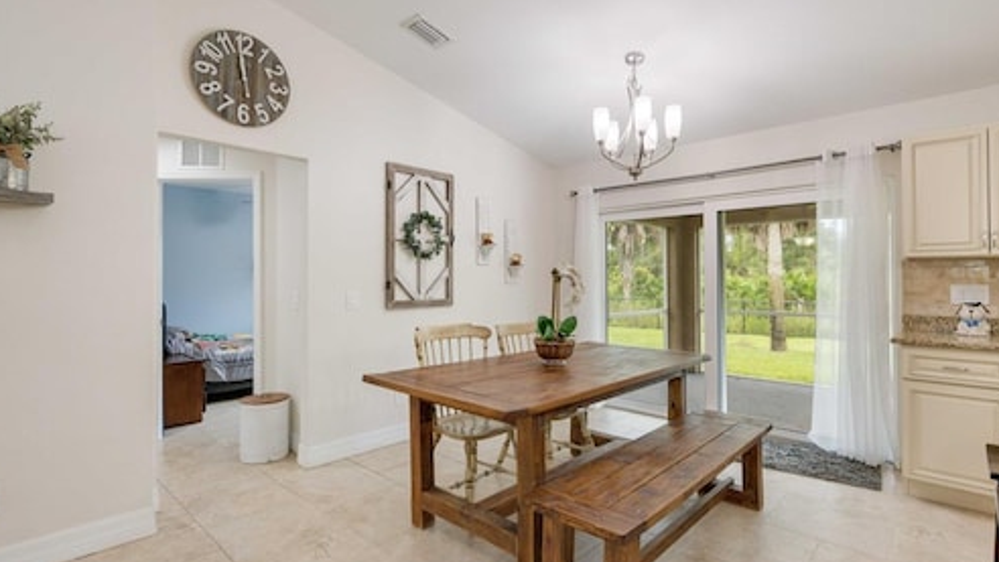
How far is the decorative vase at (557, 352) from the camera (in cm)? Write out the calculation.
Endpoints: (534, 350), (573, 350)
Physical span ≈ 21.4 cm
Apparent span = 573 - 534 = 39 px
Focal length ≈ 530 px
Depth = focal length · physical span / apparent span = 530 · 21.4 / 39 = 290.8 cm
